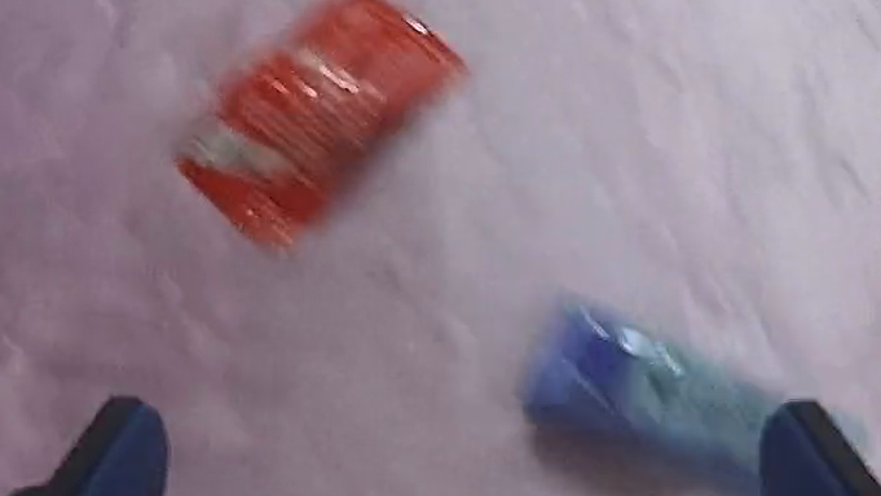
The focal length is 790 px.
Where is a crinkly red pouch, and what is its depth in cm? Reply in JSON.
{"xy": [324, 115], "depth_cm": 24.3}
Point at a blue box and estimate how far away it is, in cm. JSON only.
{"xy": [647, 407], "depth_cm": 17.0}
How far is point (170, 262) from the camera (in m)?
0.234
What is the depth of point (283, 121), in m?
0.244
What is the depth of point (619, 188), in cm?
22.1
